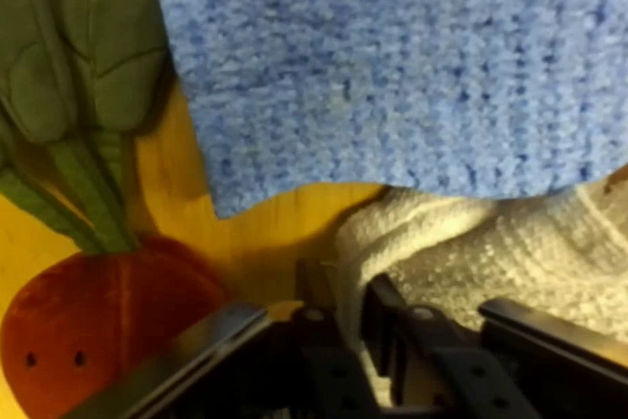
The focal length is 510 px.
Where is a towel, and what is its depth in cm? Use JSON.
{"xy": [519, 268], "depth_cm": 13.9}
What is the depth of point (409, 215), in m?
0.148
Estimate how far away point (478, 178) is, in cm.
13.3
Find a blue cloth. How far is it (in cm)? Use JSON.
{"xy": [415, 94], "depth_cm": 12.8}
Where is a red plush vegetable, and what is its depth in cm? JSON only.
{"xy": [99, 331], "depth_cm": 14.8}
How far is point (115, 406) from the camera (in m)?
0.091
